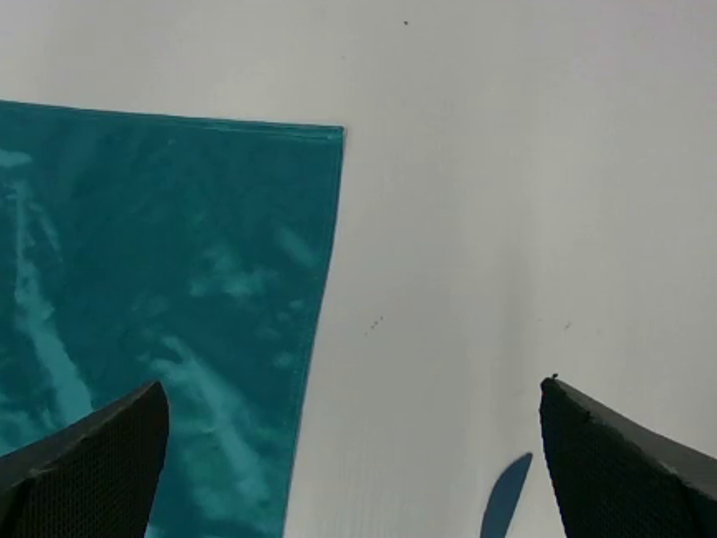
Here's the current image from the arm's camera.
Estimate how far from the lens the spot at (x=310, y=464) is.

About 343 mm

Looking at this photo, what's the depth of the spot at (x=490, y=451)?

About 335 mm

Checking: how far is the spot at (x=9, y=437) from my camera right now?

About 362 mm

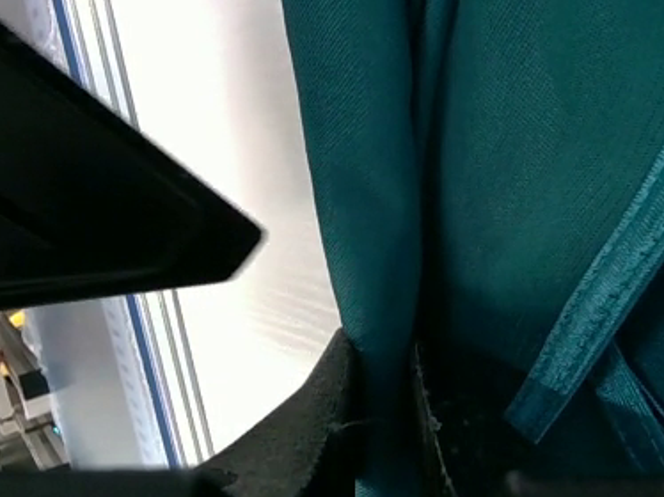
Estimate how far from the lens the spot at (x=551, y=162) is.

About 107 mm

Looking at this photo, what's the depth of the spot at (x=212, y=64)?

About 211 mm

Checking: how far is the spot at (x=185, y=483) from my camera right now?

About 36 mm

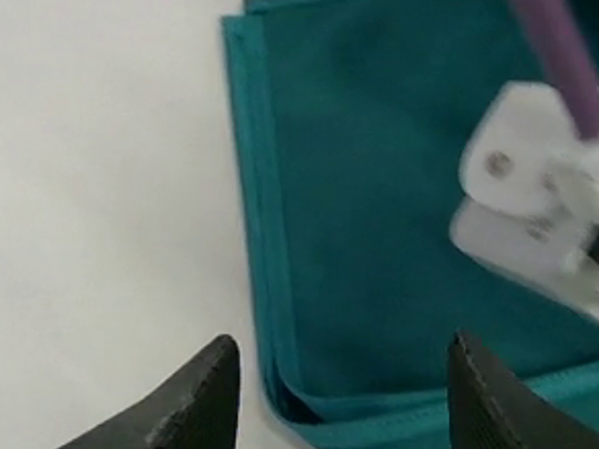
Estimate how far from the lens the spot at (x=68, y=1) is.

About 347 mm

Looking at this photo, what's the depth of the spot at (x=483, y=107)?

About 306 mm

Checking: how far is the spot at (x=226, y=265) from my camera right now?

About 297 mm

